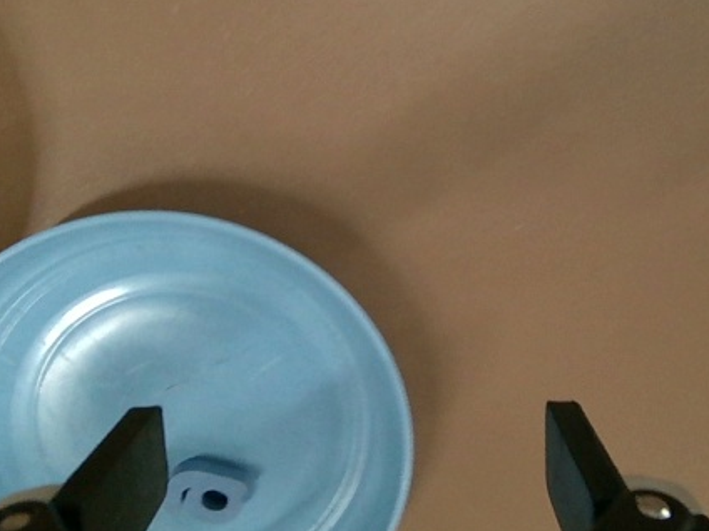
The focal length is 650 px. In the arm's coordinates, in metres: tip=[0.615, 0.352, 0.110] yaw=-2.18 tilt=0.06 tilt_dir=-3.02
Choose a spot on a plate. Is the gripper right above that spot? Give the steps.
Plate: pixel (188, 314)
Spot straight below the gripper: (359, 279)
Gap right in the picture ≈ -0.071 m
Gap up in the picture ≈ -0.012 m
Picture right, in the arm's axes = (cos(yaw), sin(yaw)) = (cos(-2.18), sin(-2.18)) = (-0.572, -0.820)
Picture up, in the arm's axes = (-sin(yaw), cos(yaw)) = (0.820, -0.572)
Move = gap right × picture right + gap up × picture up = -0.071 × (-0.572, -0.820) + (-0.012) × (0.820, -0.572) = (0.031, 0.065) m
Target = tip + move = (0.615, 0.352) + (0.031, 0.065) = (0.646, 0.417) m
Length of the move = √(0.031² + 0.065²) = 0.072 m
Lined up (within 0.02 m)? 0.072 ≥ 0.02, so no
